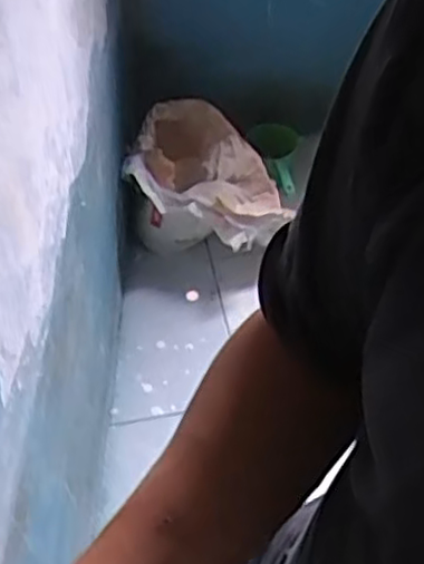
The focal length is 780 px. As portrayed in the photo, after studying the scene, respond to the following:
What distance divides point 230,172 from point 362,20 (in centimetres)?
48.5

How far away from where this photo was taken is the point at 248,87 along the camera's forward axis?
1.96m

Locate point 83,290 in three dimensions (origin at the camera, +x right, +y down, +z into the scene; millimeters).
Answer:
(-243, 16, 1468)

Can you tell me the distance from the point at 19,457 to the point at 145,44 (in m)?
1.10

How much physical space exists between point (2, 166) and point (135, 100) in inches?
37.36

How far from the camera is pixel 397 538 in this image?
1.059 ft

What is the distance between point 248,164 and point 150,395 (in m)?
0.60

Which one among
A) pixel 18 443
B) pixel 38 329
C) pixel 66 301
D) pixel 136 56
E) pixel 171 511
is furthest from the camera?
pixel 136 56

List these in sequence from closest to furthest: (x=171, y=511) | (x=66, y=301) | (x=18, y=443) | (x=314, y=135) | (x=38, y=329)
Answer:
(x=171, y=511) → (x=18, y=443) → (x=38, y=329) → (x=66, y=301) → (x=314, y=135)

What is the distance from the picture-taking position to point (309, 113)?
205.4cm

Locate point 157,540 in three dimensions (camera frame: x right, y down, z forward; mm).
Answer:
(-29, 136, 412)

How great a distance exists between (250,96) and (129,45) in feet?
1.17

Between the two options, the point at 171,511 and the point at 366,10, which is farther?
the point at 366,10

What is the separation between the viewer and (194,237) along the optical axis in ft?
6.52

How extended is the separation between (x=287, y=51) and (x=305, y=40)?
0.05m

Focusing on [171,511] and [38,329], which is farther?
[38,329]

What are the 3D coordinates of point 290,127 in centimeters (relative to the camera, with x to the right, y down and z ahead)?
(20.6, -40.7, 207.1)

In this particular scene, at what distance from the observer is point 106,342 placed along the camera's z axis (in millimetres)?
1633

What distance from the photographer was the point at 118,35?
1.75 m

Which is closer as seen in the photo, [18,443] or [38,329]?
[18,443]

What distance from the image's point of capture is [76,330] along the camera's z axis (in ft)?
4.72

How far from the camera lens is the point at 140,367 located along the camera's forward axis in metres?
1.80

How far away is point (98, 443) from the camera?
1.66 m
